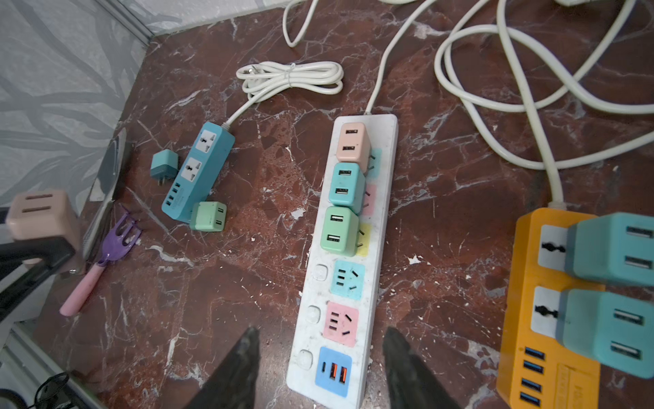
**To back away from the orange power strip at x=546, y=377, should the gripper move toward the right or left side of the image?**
left

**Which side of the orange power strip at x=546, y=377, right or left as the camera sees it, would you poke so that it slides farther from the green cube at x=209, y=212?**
left

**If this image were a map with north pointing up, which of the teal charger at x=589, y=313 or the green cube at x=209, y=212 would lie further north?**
the green cube

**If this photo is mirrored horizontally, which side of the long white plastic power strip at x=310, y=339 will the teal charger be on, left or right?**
left

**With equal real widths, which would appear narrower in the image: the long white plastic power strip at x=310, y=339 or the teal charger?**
the long white plastic power strip

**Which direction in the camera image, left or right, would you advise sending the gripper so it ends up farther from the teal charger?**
left

